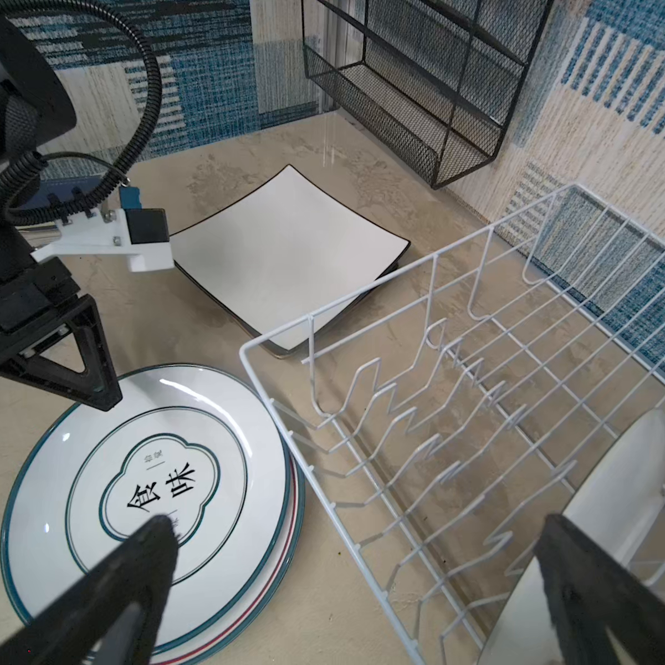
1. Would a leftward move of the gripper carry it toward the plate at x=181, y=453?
yes
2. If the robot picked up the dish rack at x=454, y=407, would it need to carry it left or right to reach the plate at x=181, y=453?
left
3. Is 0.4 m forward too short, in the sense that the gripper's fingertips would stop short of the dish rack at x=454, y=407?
no
